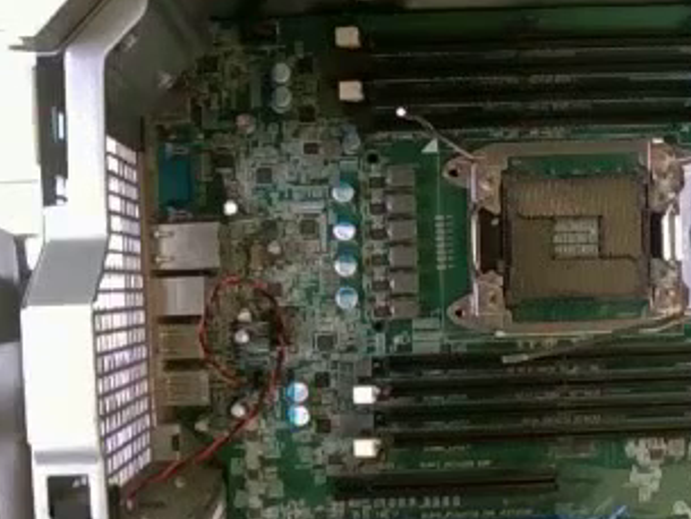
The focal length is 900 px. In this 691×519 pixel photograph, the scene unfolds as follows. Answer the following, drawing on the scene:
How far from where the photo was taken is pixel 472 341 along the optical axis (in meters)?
0.358

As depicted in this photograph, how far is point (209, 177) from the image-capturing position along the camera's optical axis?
1.188 feet

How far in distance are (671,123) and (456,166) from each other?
0.088 metres

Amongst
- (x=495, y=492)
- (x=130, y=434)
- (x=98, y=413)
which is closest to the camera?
(x=98, y=413)

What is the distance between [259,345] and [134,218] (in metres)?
0.075

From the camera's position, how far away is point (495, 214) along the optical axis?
1.174ft

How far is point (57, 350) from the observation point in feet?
0.683

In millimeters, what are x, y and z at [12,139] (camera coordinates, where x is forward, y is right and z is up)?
(388, -143, 51)

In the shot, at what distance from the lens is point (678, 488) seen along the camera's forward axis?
35.5 centimetres

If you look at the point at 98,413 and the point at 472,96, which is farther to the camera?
the point at 472,96

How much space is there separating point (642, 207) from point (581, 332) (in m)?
0.055

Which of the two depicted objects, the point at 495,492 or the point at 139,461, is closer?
the point at 139,461

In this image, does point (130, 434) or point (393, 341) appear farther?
point (393, 341)

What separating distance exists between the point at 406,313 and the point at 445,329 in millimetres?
17

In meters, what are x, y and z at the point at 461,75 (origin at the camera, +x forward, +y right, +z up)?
(0.361, 0.046, 0.072)

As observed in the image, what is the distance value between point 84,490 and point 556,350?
0.685 feet

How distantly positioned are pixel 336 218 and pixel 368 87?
0.173 ft

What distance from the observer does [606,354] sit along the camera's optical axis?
0.355 metres

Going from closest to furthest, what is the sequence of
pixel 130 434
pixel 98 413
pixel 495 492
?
pixel 98 413
pixel 130 434
pixel 495 492

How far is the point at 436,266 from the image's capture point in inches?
14.15

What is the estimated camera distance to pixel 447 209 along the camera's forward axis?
14.18 inches

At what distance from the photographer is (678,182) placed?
0.355 m

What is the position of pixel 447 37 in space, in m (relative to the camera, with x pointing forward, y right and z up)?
(0.362, 0.041, 0.088)
